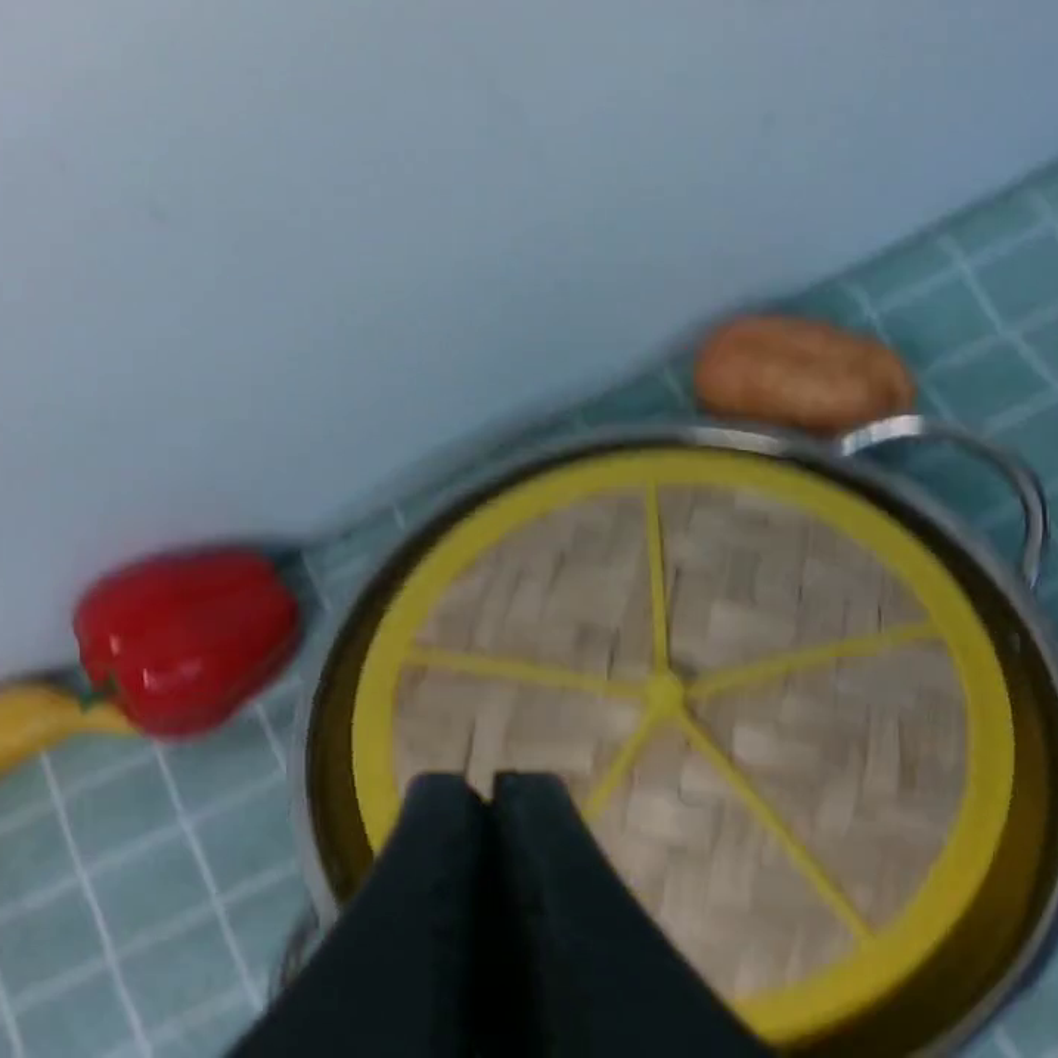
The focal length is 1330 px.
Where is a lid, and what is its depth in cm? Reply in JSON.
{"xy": [678, 632], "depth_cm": 44.1}
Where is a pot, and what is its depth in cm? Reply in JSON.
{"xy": [946, 956], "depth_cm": 40.8}
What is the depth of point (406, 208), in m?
0.454
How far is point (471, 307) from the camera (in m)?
0.520
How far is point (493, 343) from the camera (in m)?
0.546
